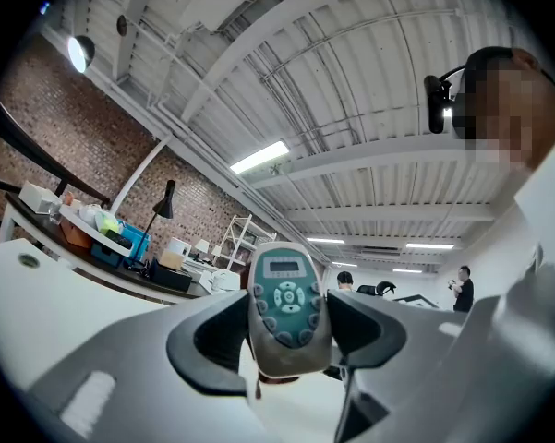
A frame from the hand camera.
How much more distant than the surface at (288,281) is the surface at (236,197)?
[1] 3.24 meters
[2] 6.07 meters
1
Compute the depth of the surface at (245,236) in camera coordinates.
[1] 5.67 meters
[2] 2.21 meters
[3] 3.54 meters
3
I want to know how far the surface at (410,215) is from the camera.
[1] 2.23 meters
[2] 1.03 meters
1
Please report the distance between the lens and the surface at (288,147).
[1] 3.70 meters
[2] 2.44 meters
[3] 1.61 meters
3
